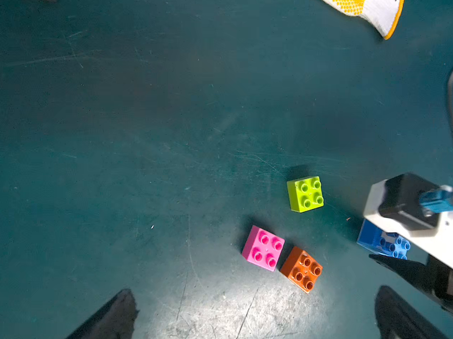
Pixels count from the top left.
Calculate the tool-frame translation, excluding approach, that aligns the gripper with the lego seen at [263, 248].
right by 0.3 in, down by 4.0 in
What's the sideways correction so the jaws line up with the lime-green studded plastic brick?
right by 2.1 in
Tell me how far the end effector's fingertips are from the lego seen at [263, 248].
about 5.8 in
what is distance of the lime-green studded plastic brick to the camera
about 10.1 in
